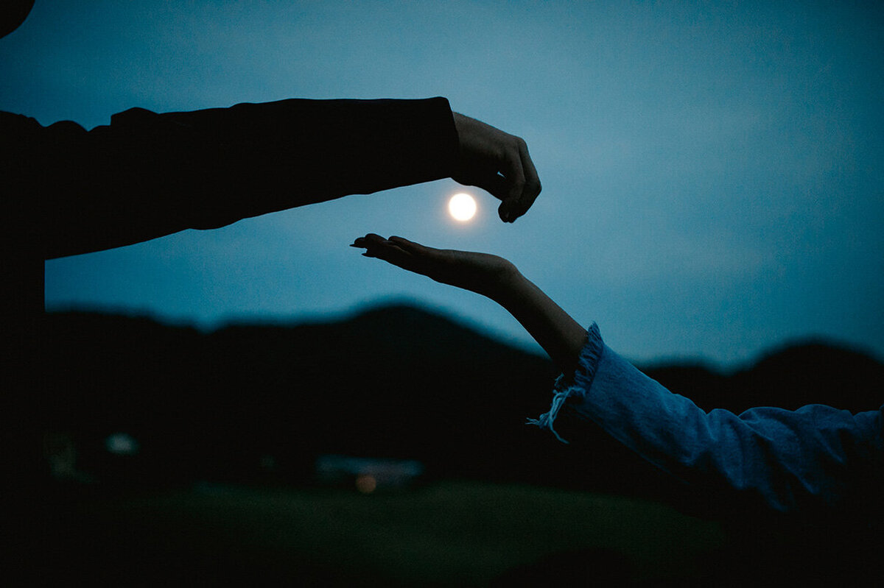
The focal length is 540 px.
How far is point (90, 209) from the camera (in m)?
0.424
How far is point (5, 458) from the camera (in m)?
0.440
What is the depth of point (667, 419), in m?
0.548
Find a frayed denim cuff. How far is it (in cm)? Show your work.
Position in the image: (574, 380)
Endpoints: (544, 428), (600, 334)
Apparent size = sqrt((600 - 544)**2 + (428 - 334)**2) = 109 px
Physical size ~ 11.5 cm
Depth = focal length * physical size / apparent size = 540 * 11.5 / 109 = 57.0 cm
